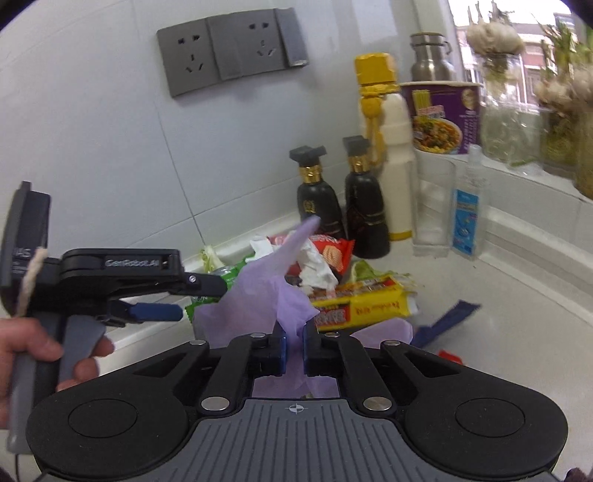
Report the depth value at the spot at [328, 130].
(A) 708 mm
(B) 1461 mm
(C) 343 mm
(C)
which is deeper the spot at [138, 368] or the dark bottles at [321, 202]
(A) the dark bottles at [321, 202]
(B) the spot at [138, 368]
(A)
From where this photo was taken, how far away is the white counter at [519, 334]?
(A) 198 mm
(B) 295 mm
(A)
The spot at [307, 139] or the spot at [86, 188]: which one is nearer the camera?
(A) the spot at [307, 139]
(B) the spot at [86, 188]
(B)
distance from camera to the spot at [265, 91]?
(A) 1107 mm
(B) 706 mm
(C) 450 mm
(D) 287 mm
(D)
